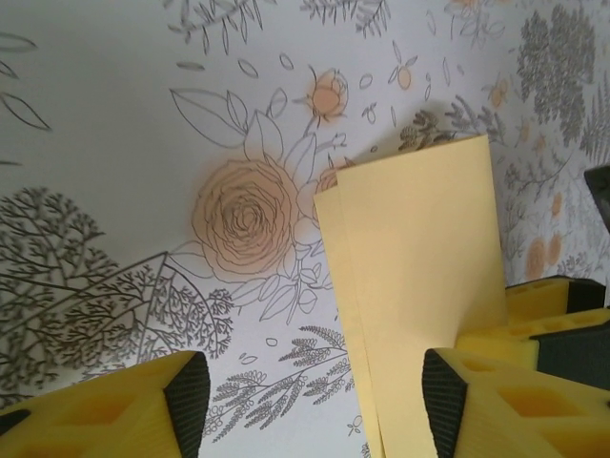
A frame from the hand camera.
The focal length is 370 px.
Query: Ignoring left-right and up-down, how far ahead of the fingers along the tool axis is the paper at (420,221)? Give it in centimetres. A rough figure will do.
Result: 8 centimetres
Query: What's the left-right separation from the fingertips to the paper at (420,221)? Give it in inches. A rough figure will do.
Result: right by 2 inches
